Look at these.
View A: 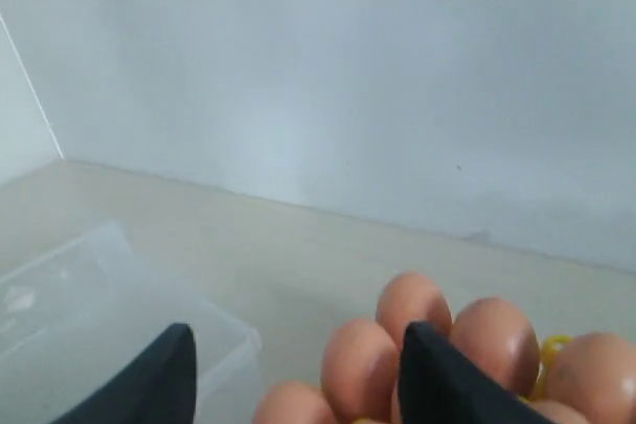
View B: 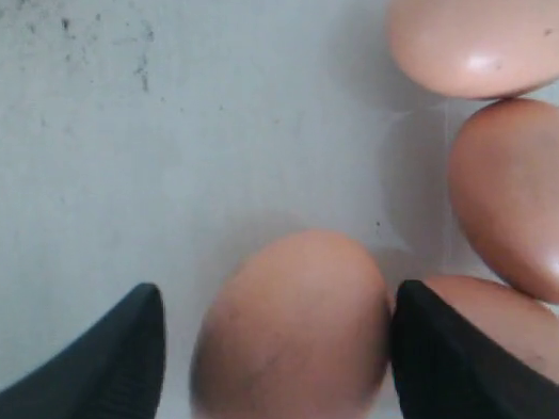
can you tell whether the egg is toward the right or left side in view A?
right

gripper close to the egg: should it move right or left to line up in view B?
right

